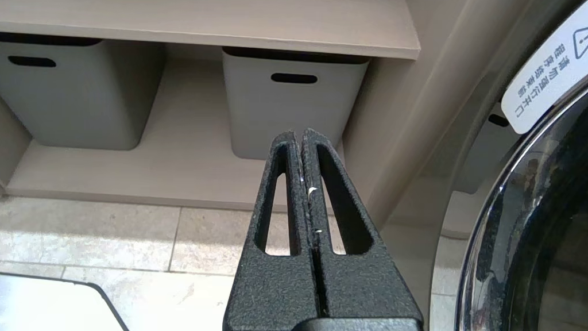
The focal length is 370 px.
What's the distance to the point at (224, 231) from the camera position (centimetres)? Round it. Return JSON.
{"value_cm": 81}
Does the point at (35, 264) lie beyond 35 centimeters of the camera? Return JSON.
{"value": true}
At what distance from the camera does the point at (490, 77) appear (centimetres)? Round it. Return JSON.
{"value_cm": 39}
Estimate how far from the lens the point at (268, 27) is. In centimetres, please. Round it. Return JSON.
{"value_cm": 51}
